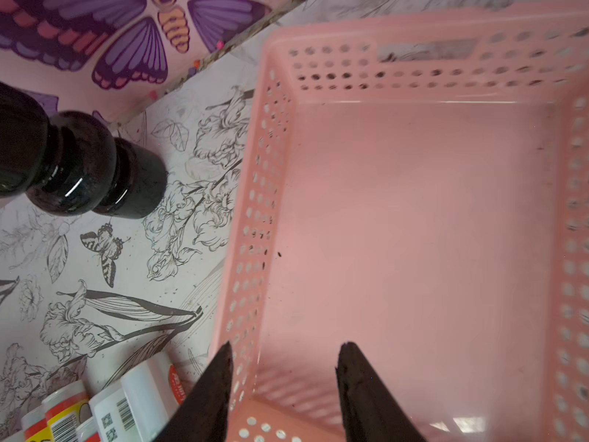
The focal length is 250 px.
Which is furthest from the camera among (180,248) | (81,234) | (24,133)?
(81,234)

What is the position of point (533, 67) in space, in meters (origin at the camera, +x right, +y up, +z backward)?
(0.188, 0.112, -0.198)

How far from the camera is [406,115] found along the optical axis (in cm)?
25.1

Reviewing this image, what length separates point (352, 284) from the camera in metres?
0.25

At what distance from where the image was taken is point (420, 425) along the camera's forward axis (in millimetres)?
219

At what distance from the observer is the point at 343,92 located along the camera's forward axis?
0.843 feet

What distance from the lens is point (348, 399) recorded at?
85 mm

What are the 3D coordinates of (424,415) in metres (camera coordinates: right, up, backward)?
(0.111, -0.156, -0.219)

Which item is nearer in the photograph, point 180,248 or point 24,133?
point 24,133

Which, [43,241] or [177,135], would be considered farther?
[43,241]

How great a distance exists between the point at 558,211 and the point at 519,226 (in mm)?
29

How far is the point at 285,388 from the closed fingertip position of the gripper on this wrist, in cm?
18.9

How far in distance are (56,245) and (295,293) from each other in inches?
15.12

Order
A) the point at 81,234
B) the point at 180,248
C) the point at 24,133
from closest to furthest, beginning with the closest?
1. the point at 24,133
2. the point at 180,248
3. the point at 81,234

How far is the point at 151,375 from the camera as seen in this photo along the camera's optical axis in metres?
0.25

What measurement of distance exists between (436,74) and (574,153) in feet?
0.42

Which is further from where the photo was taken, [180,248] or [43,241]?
[43,241]

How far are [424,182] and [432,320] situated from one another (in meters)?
0.12

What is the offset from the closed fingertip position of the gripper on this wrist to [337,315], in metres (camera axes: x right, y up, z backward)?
(0.044, -0.037, -0.150)

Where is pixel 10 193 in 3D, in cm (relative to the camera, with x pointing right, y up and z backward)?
(-24.4, 2.2, -20.4)

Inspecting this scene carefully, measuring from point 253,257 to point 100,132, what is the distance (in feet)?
0.66

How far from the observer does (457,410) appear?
0.699ft

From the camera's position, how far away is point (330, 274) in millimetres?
253

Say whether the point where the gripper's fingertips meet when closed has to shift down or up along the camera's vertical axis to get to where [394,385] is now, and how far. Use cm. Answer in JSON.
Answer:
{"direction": "down", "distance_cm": 8.8}

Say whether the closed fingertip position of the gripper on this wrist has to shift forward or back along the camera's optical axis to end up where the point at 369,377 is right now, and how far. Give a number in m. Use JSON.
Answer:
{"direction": "back", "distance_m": 0.020}

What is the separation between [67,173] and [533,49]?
0.41 metres

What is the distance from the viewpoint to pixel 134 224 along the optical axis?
33.3 cm
